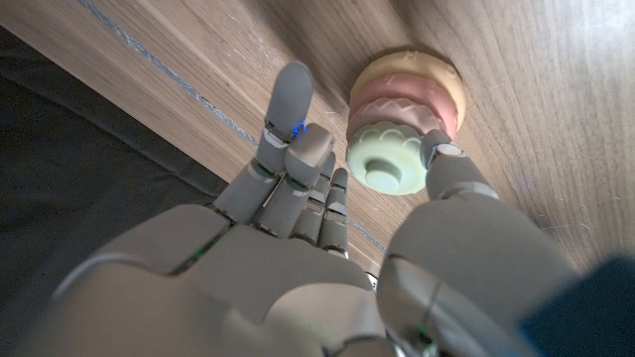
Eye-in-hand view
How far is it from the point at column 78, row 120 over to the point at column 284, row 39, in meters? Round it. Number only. 0.46
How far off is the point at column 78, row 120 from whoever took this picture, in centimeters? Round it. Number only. 40
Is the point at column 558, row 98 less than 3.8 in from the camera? nope
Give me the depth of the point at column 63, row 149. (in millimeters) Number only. 385
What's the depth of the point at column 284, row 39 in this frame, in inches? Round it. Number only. 7
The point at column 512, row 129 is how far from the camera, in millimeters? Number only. 174
